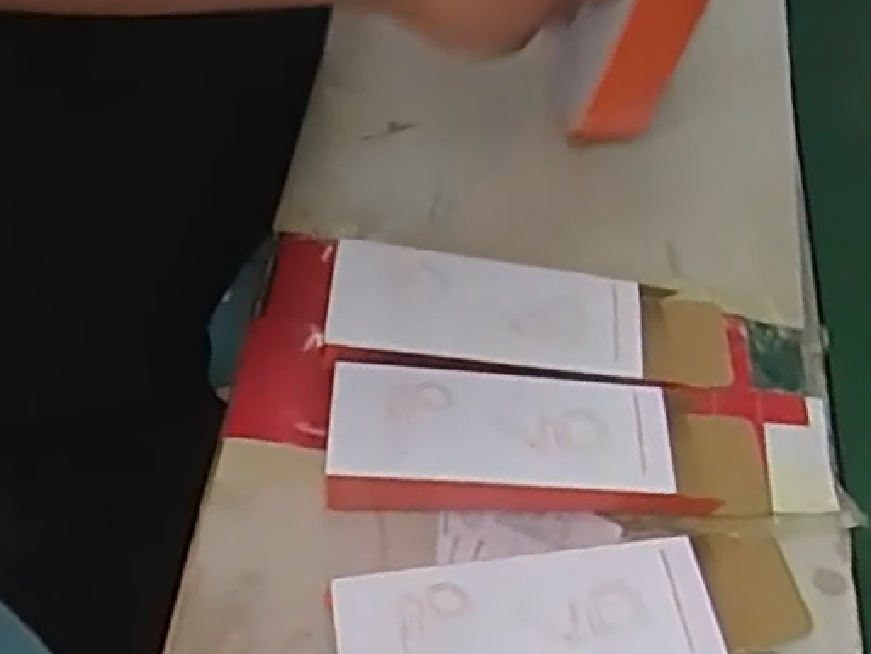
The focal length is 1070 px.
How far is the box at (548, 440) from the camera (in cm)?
56.9
